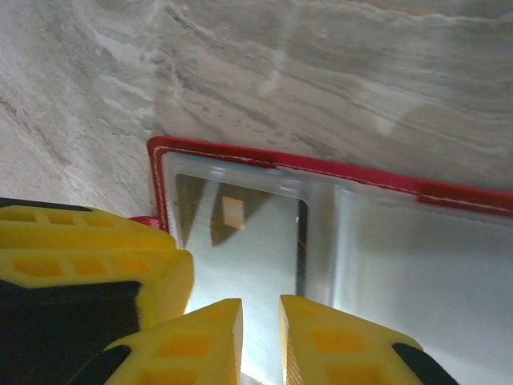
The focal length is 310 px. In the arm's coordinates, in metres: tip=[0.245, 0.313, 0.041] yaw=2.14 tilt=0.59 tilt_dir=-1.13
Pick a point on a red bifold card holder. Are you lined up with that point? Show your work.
Red bifold card holder: pixel (410, 254)
Where the gripper would land: (294, 274)
Gap right in the image ≈ 0.034 m
Gap up in the image ≈ 0.018 m
Image right, in the arm's axes = (cos(yaw), sin(yaw)) = (cos(2.14), sin(2.14)) = (-0.539, 0.842)
Image up, in the arm's axes = (-sin(yaw), cos(yaw)) = (-0.842, -0.539)
Move = gap right × image right + gap up × image up = 0.034 × (-0.539, 0.842) + 0.018 × (-0.842, -0.539) = (-0.033, 0.019) m
Goal = tip + move = (0.245, 0.313) + (-0.033, 0.019) = (0.212, 0.332) m
Length of the move = √((-0.033)² + 0.019²) = 0.038 m
Lined up (within 0.02 m)? 0.038 ≥ 0.02, so no
